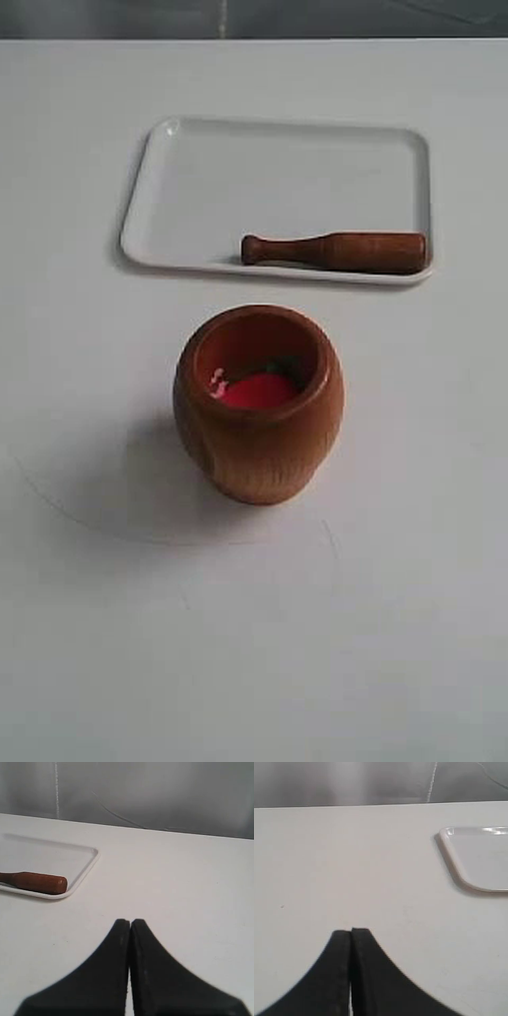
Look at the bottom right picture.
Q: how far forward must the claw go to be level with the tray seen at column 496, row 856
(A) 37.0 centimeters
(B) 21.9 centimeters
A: A
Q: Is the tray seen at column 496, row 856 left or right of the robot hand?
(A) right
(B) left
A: A
